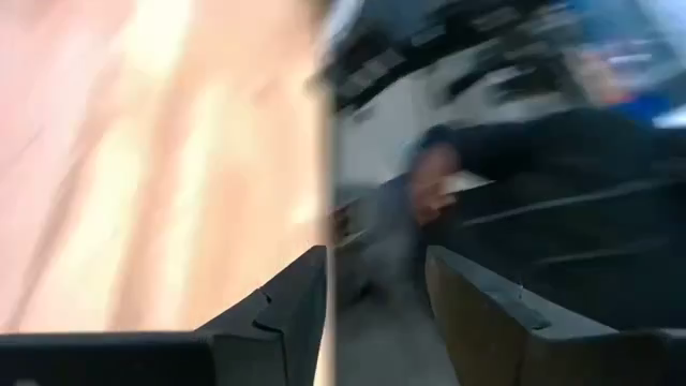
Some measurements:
depth to the spot at pixel 54,243:
8.8 in
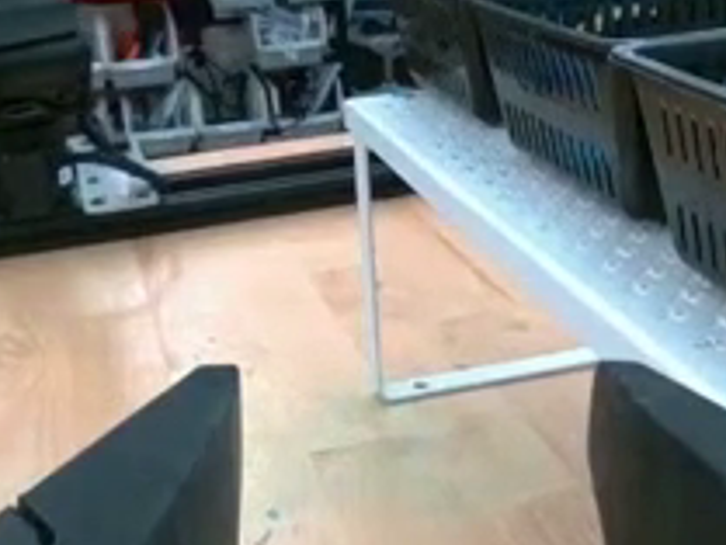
depth to the spot at pixel 578,498:
17.3 in
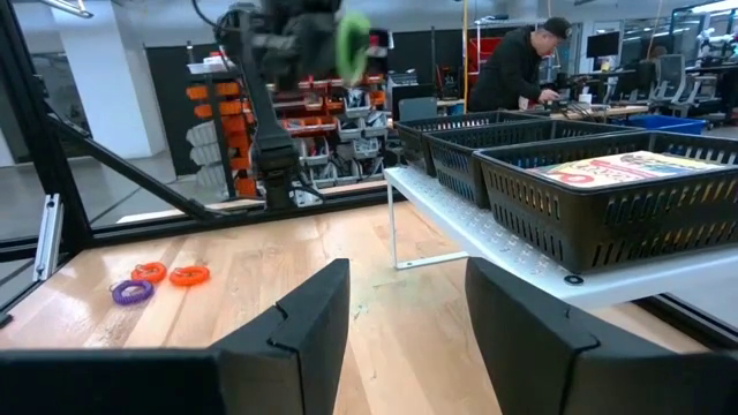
depth to the spot at pixel 434,212:
12.7 in
